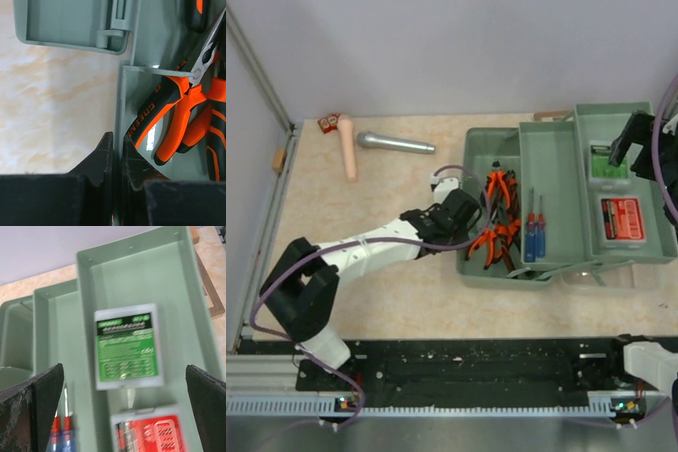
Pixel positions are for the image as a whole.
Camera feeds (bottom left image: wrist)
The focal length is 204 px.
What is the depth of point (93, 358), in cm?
26.5
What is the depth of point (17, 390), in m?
0.092
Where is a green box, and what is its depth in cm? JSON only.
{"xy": [127, 346], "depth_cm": 25.2}
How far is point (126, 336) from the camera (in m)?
0.255
